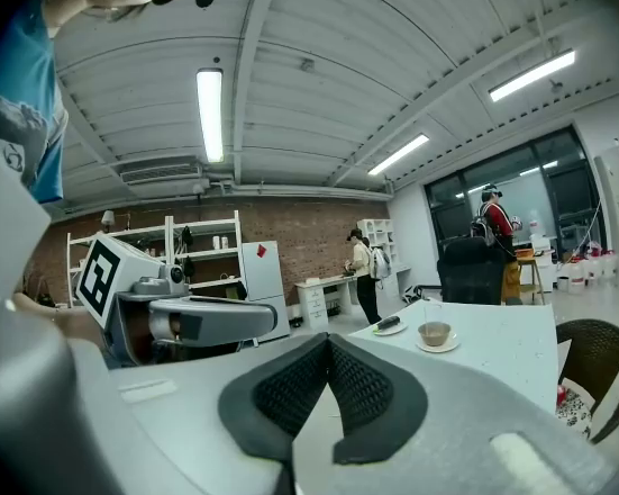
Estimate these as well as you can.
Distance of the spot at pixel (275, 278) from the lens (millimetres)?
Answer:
2520 mm.
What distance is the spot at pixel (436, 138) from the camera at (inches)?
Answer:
85.4 in.
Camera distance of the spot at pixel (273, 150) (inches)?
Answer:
92.2 in.
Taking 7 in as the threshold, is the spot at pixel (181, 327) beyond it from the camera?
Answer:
No.
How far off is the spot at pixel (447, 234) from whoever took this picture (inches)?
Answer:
124.1 in.
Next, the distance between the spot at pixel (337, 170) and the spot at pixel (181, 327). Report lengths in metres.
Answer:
3.573 m.
